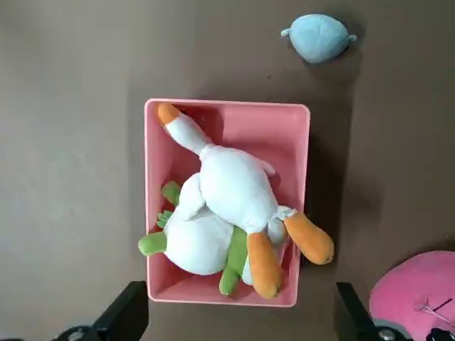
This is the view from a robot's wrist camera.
What planar nudge makes the fingers point straight at the box near 271,131? Round it. Reply in plain English.
Answer:
Relative to where the gripper currently aims, the box near 271,131 lies 3 centimetres to the right and 8 centimetres up.
How far should I advance the hand so its fingertips are level with the box near 271,131? Round it. Reply in plain English.
Answer:
Moving straight along its axis, the tool tip reaches the level of the box near 271,131 after 42 centimetres.
